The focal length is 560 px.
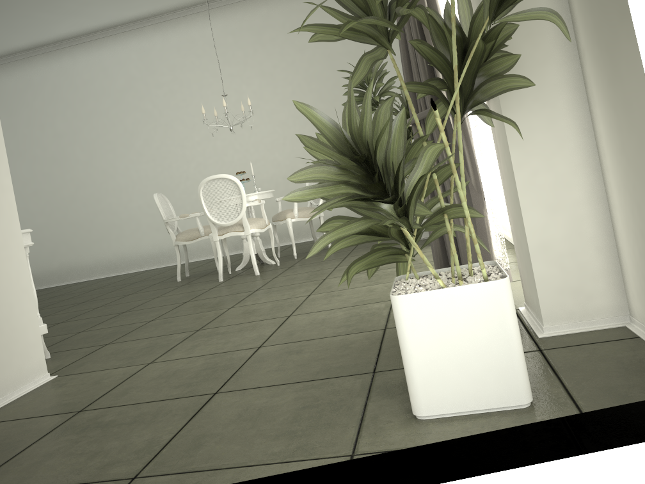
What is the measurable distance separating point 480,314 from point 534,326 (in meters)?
0.81

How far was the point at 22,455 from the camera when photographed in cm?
197

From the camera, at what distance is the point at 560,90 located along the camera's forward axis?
202cm

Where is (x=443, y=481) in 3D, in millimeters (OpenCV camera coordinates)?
(306, 601, 1485)

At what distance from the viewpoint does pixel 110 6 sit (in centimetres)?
808

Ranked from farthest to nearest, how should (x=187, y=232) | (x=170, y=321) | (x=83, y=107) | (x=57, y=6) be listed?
(x=83, y=107) > (x=57, y=6) > (x=187, y=232) > (x=170, y=321)

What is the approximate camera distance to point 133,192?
9276 mm

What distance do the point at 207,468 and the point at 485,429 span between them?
0.74 metres

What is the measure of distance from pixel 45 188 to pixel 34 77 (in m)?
1.89

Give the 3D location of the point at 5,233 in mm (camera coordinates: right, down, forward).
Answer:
(-1583, -44, 2831)

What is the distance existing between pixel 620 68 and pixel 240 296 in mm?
3392

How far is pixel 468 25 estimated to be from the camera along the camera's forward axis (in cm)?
188

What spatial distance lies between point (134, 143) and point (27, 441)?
7.72m

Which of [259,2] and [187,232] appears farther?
[259,2]

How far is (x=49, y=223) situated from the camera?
9616 mm

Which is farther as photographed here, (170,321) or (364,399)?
(170,321)

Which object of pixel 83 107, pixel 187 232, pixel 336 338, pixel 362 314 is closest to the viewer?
pixel 336 338

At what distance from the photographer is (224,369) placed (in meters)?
2.54

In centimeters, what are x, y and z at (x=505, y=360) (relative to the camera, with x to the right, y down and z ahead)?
(49, 32, 156)

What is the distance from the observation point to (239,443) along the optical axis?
171cm

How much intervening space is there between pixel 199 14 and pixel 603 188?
26.5 ft

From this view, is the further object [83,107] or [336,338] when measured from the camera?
[83,107]

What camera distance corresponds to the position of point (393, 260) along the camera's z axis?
74.0 inches
